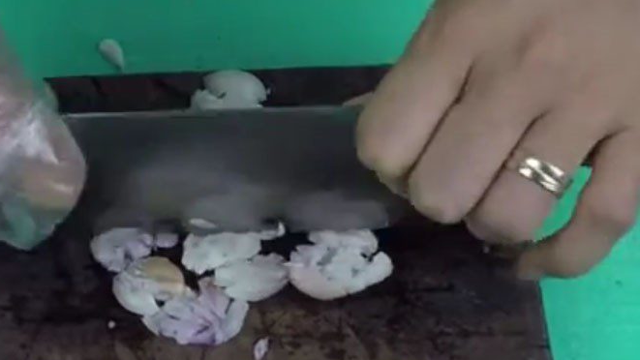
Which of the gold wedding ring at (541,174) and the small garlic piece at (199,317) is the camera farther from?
the small garlic piece
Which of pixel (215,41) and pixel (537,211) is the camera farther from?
pixel (215,41)
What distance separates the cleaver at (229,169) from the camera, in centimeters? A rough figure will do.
74 centimeters
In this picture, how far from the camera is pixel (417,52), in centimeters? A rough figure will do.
65 centimeters
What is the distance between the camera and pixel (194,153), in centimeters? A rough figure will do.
73 centimeters
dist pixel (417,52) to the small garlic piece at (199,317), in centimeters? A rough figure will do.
15 centimeters
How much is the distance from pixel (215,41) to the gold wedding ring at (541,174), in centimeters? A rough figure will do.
23 centimeters
